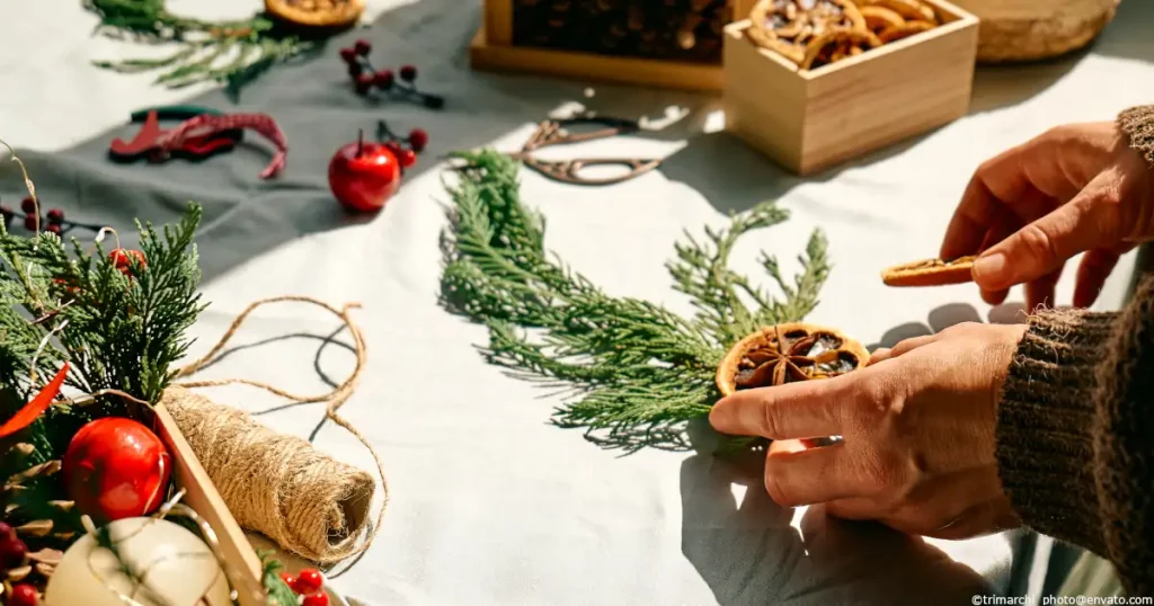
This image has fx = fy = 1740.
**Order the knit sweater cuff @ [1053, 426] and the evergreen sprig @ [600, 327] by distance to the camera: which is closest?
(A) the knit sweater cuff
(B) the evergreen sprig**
(A) the knit sweater cuff

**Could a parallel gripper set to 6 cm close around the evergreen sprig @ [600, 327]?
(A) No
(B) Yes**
(A) No

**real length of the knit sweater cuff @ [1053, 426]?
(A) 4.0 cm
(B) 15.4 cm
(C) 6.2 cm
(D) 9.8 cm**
(D) 9.8 cm

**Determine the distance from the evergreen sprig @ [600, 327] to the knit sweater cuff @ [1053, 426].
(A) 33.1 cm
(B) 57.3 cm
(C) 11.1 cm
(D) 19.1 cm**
(A) 33.1 cm

